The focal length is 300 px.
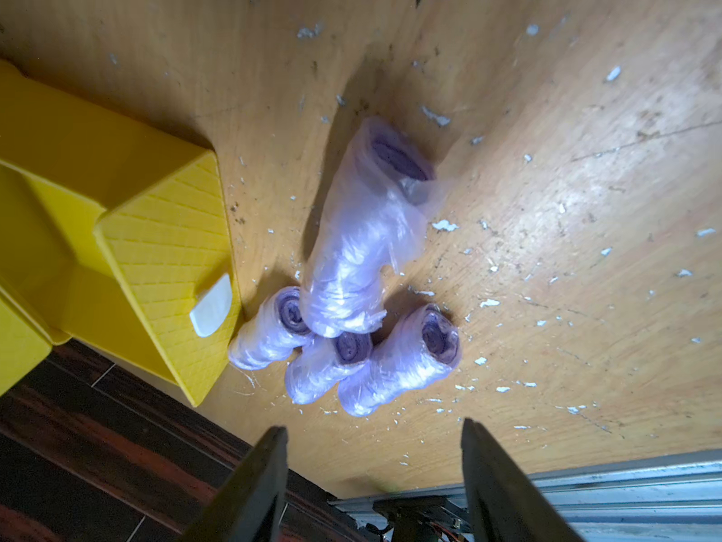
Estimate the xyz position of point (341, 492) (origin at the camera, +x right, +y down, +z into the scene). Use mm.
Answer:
(-35, 388, 573)

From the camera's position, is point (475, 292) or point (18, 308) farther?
point (18, 308)

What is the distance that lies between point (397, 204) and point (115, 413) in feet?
2.450

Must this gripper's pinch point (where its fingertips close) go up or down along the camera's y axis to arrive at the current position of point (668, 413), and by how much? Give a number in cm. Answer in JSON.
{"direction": "down", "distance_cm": 2.3}

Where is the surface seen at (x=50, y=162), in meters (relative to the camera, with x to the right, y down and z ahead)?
(-0.131, -0.043, 0.130)

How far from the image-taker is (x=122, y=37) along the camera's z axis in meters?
0.142

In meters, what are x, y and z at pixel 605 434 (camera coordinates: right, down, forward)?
(0.157, 0.097, 0.191)

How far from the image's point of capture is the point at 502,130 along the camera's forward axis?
4.23 inches

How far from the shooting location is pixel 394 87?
0.112 m

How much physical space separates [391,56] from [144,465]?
0.753 meters

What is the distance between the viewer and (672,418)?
163mm

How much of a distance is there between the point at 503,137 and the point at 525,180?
0.018 m

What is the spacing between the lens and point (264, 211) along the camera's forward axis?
18.0 cm

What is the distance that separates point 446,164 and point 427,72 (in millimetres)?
32

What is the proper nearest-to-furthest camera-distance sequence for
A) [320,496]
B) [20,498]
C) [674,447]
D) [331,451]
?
1. [674,447]
2. [331,451]
3. [20,498]
4. [320,496]

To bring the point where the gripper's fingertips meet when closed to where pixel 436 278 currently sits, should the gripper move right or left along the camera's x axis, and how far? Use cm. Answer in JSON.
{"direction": "right", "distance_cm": 3.8}

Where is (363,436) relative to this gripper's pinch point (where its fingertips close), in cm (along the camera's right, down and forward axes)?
(0.1, 12.5, 25.1)

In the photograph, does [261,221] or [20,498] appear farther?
[20,498]

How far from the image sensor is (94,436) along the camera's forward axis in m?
0.568

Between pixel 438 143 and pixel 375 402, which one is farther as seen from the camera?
pixel 375 402

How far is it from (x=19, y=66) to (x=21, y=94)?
1.45 inches

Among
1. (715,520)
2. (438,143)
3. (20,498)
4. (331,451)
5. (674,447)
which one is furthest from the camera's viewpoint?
(20,498)

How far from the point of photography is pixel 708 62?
0.079 meters

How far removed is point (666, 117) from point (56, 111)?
25.9 centimetres

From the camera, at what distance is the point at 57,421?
0.555m

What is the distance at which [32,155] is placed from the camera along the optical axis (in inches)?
5.14

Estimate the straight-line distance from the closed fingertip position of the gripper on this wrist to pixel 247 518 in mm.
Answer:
37
